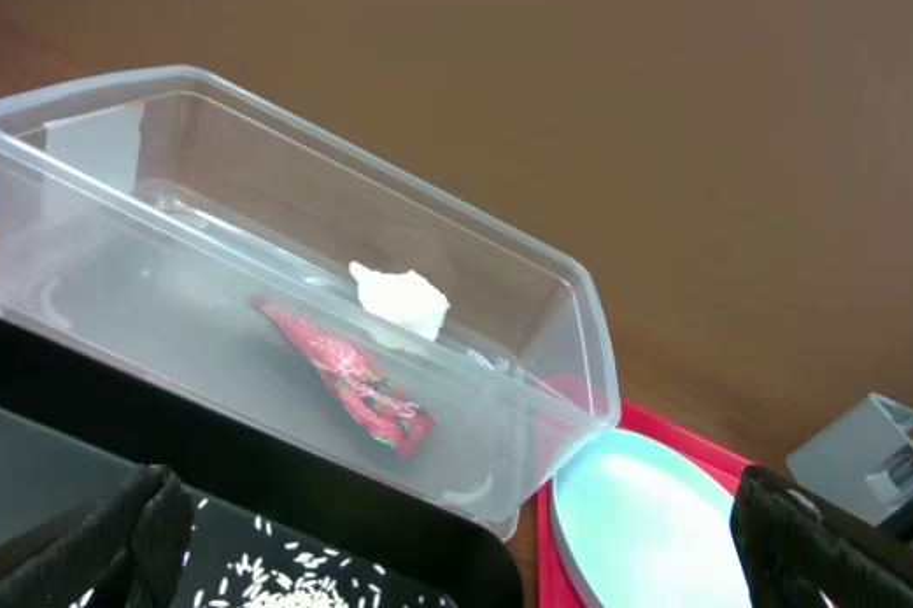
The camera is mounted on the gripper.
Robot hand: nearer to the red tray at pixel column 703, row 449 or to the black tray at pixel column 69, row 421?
Closest is the black tray.
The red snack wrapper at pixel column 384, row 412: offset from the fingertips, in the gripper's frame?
Shift 38 mm to the left, 104 mm down and 156 mm forward.
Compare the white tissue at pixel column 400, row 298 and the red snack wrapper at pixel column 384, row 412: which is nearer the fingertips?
The nearer one: the red snack wrapper.
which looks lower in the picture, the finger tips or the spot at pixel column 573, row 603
In the picture, the spot at pixel column 573, row 603 appears lower than the finger tips.
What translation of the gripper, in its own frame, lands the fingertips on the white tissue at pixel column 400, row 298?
In the end effector's own frame, reaching the white tissue at pixel column 400, row 298 takes a move of 41 mm to the left, 97 mm down and 266 mm forward.
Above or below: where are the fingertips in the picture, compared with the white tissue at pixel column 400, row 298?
In the picture, the fingertips are below the white tissue at pixel column 400, row 298.
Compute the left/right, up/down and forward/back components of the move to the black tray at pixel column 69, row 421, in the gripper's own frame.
In the end effector's own frame, reaching the black tray at pixel column 69, row 421 takes a move of 170 mm to the left, 85 mm down and 124 mm forward.
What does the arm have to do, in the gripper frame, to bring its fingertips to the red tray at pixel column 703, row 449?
Measured from the fingertips in gripper coordinates, the red tray at pixel column 703, row 449 lies 202 mm to the right, 255 mm down and 300 mm forward.
